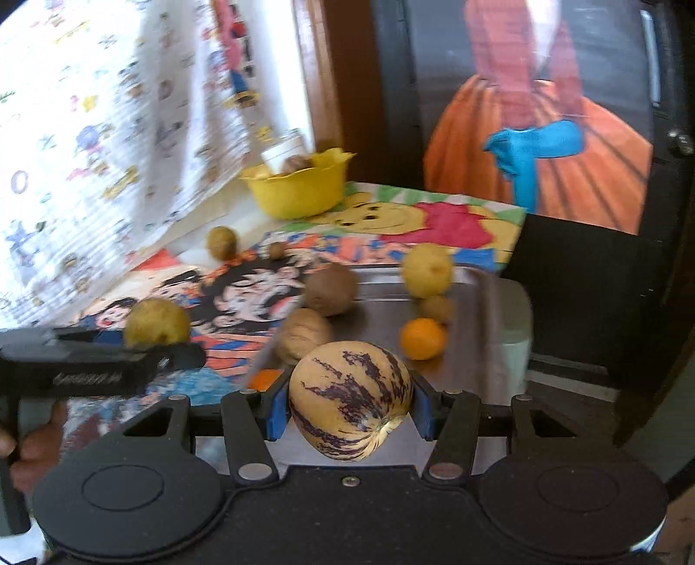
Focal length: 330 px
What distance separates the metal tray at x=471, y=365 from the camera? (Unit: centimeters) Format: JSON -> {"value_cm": 23.9}
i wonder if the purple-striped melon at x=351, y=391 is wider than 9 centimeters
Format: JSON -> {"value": false}
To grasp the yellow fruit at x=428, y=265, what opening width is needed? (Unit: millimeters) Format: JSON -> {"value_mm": 50}
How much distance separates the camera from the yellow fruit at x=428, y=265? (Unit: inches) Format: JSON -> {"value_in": 11.4}
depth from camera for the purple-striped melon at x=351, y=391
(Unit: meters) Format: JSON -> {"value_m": 0.100}
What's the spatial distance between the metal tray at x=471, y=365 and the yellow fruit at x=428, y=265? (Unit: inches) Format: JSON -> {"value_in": 3.9}
